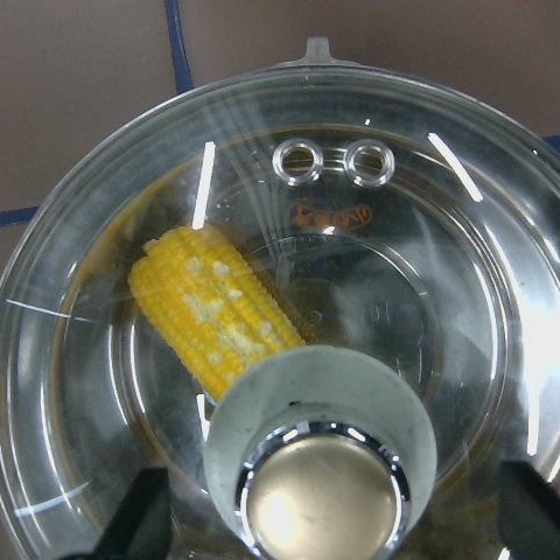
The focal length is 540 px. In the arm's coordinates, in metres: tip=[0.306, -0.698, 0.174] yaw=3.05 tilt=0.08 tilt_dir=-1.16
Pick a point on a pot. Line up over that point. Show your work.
Pot: pixel (359, 163)
Where the gripper would land: (330, 475)
Offset right in the picture ≈ 0.015 m
Offset up in the picture ≈ 0.101 m
Picture right, in the arm's axes = (cos(yaw), sin(yaw)) = (cos(3.05), sin(3.05)) = (-0.996, 0.091)
Picture up, in the arm's axes = (-sin(yaw), cos(yaw)) = (-0.091, -0.996)
Move = offset right * picture right + offset up * picture up = 0.015 * (-0.996, 0.091) + 0.101 * (-0.091, -0.996) = (-0.024, -0.099) m
Goal = tip + move = (0.306, -0.698) + (-0.024, -0.099) = (0.282, -0.797) m
Length of the move = sqrt((-0.024)^2 + (-0.099)^2) = 0.102 m
Lined up to begin with (within 0.02 m)? 0.102 >= 0.02, so no
